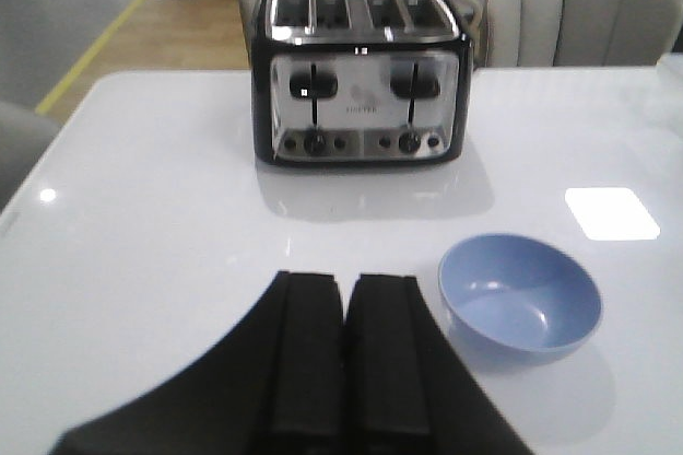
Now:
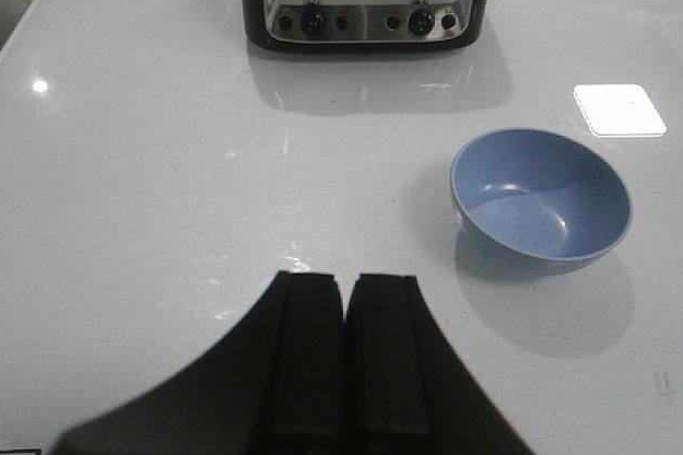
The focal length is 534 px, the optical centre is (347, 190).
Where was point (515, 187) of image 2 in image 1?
[497, 286]
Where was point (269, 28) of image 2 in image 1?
[275, 148]
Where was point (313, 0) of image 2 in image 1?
[314, 125]
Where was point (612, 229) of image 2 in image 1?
[586, 322]
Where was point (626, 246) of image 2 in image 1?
[604, 340]
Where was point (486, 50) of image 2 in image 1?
[469, 165]
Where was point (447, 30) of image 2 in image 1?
[432, 149]
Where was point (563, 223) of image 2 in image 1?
[543, 318]
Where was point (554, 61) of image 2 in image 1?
[530, 174]
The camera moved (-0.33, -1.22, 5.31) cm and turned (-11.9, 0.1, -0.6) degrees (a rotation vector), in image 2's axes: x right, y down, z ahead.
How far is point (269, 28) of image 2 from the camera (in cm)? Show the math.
Match in image 1: (275, 148)
Lens distortion: small
Without the rotation = (275, 148) rotated by (11.9, -0.1, 0.6) degrees = (272, 32)
Parallax in y = 32 − 28 = 4 px, too small to triangulate
Estimated depth ≈ 58.1 cm
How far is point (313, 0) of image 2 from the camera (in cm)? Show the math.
Match in image 1: (314, 125)
Lens distortion: small
Without the rotation = (314, 125) rotated by (11.9, -0.1, 0.6) degrees = (313, 7)
Parallax in y = 7 − 0 = 7 px, too small to triangulate
Estimated depth ≈ 56.6 cm
